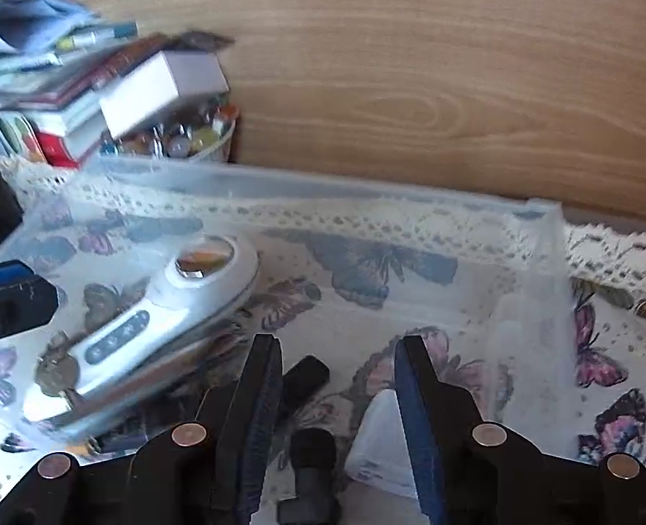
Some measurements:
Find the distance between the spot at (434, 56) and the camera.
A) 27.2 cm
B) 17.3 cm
A
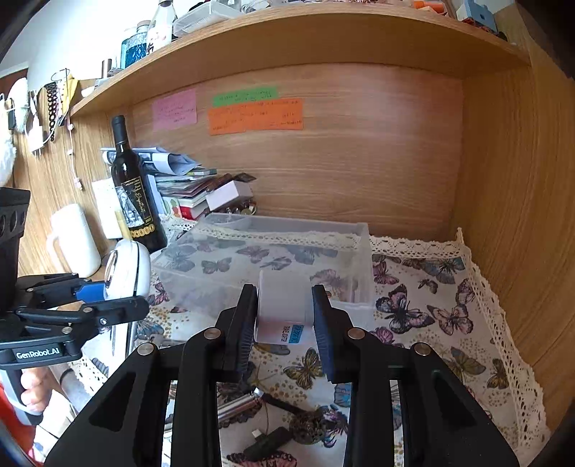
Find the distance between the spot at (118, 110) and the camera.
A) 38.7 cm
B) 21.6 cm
A
